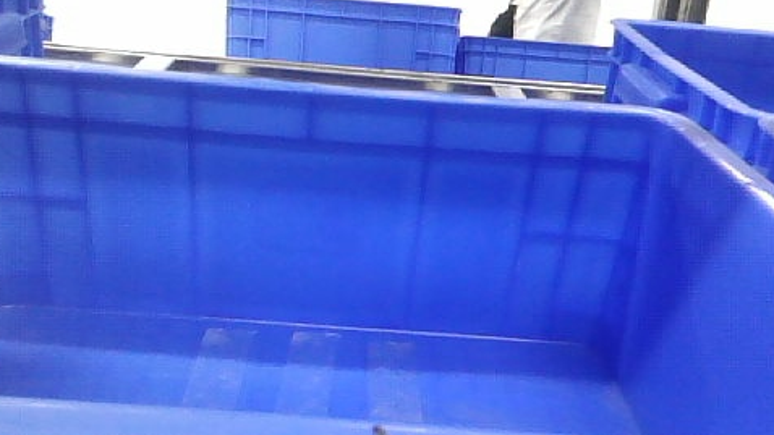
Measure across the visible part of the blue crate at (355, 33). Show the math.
True size ≈ 32.8 cm
Edge pixels: (226, 22), (455, 40)
Size in pixels = √((455 - 226)² + (40 - 22)²) = 230 px
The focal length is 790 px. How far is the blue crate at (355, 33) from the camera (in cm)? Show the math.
Depth = focal length × true size / size in pixels = 790 × 32.8 / 230 = 112.7 cm
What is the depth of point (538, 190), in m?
0.449
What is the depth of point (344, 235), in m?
0.464
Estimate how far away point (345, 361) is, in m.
0.463
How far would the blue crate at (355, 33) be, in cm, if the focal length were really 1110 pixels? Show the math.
Depth = focal length × true size / size in pixels = 1110 × 32.8 / 230 = 158.3 cm
